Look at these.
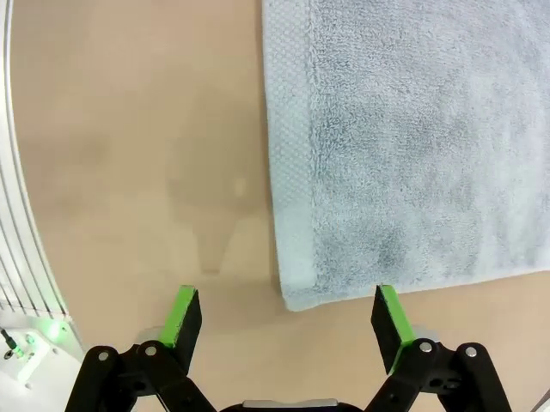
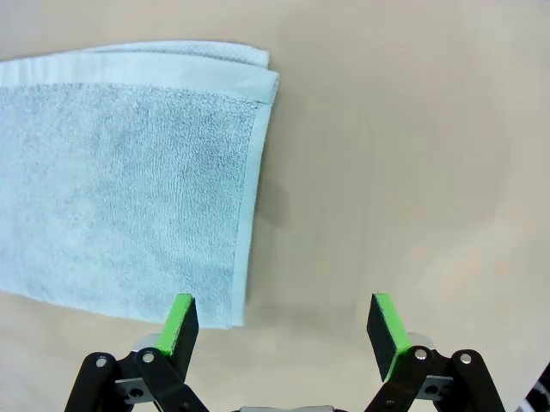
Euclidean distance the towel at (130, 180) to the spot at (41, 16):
137 mm.
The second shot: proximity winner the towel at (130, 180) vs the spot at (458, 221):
The towel at (130, 180).
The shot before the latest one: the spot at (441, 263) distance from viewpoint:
164 mm.
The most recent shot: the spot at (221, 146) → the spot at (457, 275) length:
204 mm.
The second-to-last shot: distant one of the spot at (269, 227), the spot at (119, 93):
The spot at (269, 227).
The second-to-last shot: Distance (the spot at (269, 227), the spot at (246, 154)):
38 mm.
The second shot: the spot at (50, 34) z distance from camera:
140 mm.
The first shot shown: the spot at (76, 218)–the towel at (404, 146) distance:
171 mm.
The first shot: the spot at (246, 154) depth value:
135 mm.
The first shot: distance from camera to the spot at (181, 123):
129 mm.
